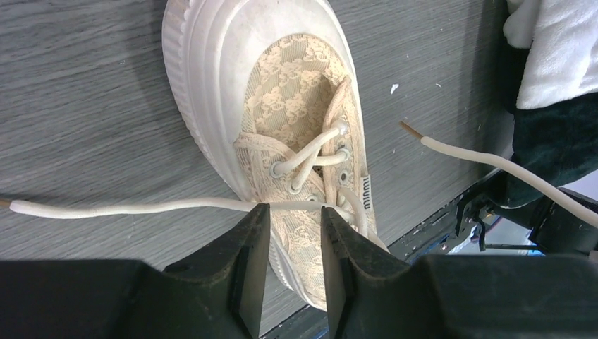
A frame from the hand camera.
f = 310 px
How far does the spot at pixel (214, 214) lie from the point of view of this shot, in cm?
20
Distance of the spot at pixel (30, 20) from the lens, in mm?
119
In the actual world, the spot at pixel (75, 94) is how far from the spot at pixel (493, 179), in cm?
50
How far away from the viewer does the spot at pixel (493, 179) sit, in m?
0.45
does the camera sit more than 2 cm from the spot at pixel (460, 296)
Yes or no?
Yes.
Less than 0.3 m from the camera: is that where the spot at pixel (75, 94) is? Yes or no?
Yes.
